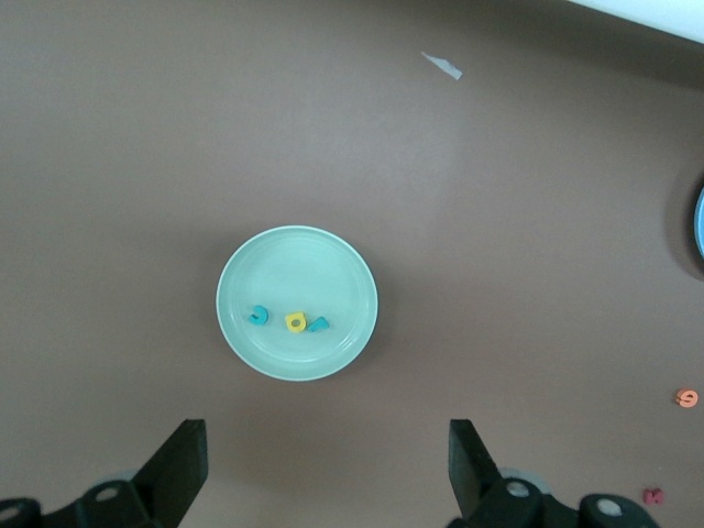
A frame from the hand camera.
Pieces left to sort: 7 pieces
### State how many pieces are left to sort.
7 pieces

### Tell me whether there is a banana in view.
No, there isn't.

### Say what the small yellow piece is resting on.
The small yellow piece is on the round turquoise plate.

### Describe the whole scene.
A round turquoise plate holding two small blue pieces and a yellow one sits on a plain grey-brown surface. An orange piece and a reddish-pink piece lie off to the right, with part of a blue object at the right edge. Two dark gripper fingers reach in from the bottom, and a small pale scrap lies near the top.

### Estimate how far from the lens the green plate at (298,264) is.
53.8 cm.

